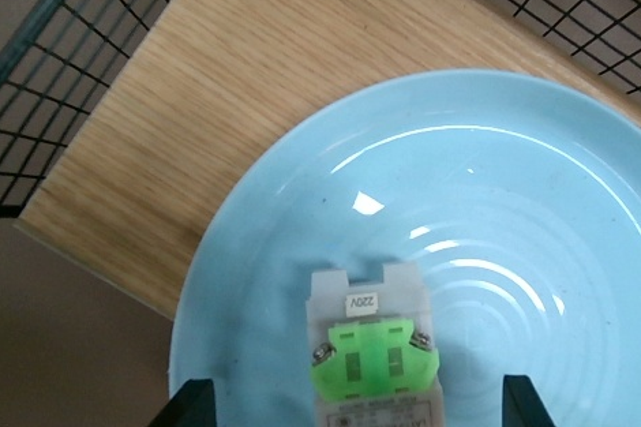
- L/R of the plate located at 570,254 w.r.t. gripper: Right.
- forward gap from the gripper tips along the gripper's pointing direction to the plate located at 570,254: 2.6 centimeters.
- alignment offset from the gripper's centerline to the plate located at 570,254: 7.3 centimeters right, then 3.8 centimeters up.
